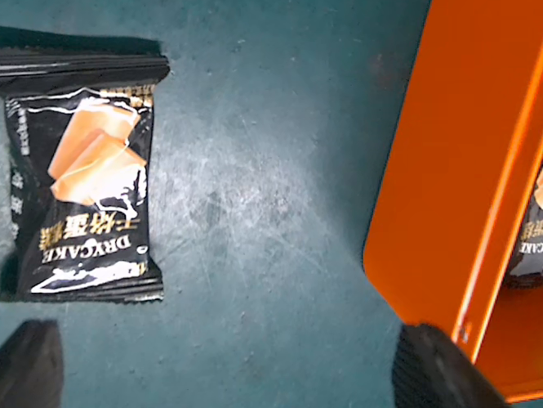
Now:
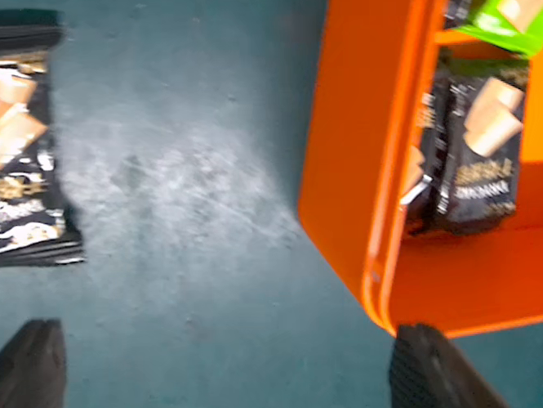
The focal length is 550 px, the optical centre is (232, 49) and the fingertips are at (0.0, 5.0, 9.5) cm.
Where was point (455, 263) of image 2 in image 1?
[514, 318]
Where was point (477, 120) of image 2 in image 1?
out of view
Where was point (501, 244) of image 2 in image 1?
out of view
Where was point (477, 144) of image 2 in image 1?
out of view
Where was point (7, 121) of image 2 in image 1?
[109, 154]
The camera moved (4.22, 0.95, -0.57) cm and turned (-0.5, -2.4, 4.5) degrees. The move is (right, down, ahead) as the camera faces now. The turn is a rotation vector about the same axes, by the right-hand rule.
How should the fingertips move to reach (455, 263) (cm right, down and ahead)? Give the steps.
In image 1: (514, 318)
Lens distortion: small
Without the rotation = (514, 318) rotated by (0.5, 2.4, -4.5) degrees = (563, 294)
Shift in x = 563 - 455 = 108 px
Pixels from centre = 563 - 232 = 331 px
Depth = (focal length * move right - pixels from centre * move ahead) / shift = (550 * 4.22 - 331 * (-0.57)) / 108 = (2321 - (-188.67)) / 108 = 2509.67 / 108 = 23.2 cm
Right of the camera ~ 9.4 cm
Down from the camera ~ 8.5 cm
From the fingertips = (right, down, depth) - fingertips = (9.4, 8.5, 23.2) - (0.0, 5.0, 9.5) = (9.4, 3.5, 13.7) cm
Would closing now pinch that exact spot? no
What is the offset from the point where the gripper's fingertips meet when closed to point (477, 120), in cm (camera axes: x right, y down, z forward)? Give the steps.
In image 1: out of view, so can't triangulate
Depth ~ 22.8 cm
Right of the camera = (x - centre x) * depth / focal length = (477 - 232) * 22.8 / 550 = 10.2 cm
Down from the camera = (y - centre y) * depth / focal length = (120 - 49) * 22.8 / 550 = 2.9 cm
From the fingertips = (right, down, depth) - fingertips = (10.2, 2.9, 22.8) - (0.0, 5.0, 9.5) = (10.2, -2.1, 13.3) cm
Would closing now pinch that exact spot? no
